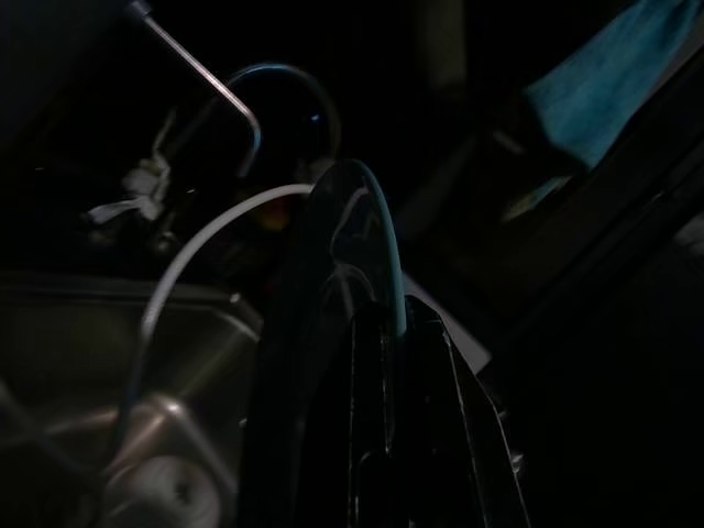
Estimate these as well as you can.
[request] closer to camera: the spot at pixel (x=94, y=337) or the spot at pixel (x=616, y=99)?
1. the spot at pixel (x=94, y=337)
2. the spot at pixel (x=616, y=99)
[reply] 2
